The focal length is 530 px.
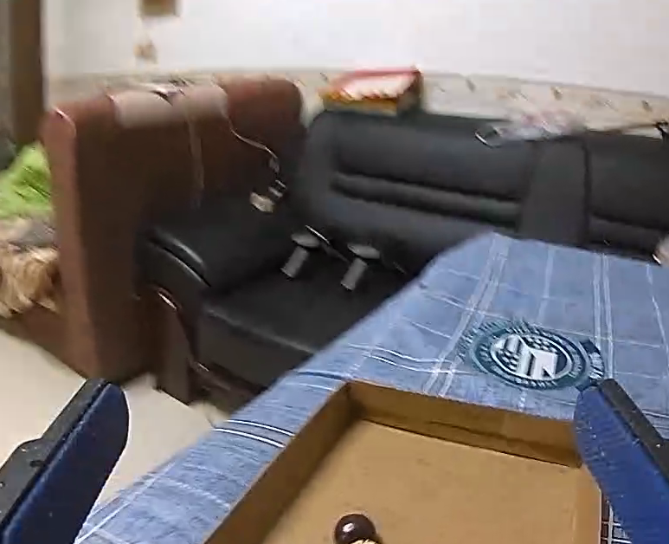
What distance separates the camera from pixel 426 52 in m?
1.716

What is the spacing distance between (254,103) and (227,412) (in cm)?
103.6

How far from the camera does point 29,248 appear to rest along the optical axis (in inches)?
67.09

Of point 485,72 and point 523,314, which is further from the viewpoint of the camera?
point 485,72

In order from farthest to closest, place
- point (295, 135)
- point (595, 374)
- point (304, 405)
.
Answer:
point (295, 135), point (595, 374), point (304, 405)

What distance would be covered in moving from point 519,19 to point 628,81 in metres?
0.407

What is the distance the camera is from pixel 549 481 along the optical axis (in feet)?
1.158

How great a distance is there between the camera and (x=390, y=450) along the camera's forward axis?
393 mm

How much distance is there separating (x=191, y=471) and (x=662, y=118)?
158.5cm

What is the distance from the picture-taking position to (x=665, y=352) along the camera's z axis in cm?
50.1

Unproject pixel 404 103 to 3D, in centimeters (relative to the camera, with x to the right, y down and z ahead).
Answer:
(23.1, -55.4, 168.9)

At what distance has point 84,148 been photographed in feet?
4.252

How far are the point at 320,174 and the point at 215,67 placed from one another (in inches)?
35.81

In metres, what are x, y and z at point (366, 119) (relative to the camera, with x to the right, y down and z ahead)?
(0.104, -0.496, 1.695)

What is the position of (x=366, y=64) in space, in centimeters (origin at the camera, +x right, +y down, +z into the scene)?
(11.5, -75.7, 184.8)

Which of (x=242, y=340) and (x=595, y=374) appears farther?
(x=242, y=340)

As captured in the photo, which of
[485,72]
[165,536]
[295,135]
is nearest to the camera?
[165,536]

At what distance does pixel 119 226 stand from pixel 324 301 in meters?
0.640

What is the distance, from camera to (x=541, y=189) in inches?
54.59

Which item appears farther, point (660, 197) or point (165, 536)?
point (660, 197)

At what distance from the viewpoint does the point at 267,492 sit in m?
0.323

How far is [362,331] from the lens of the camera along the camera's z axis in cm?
55.9

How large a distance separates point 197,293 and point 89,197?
405 millimetres
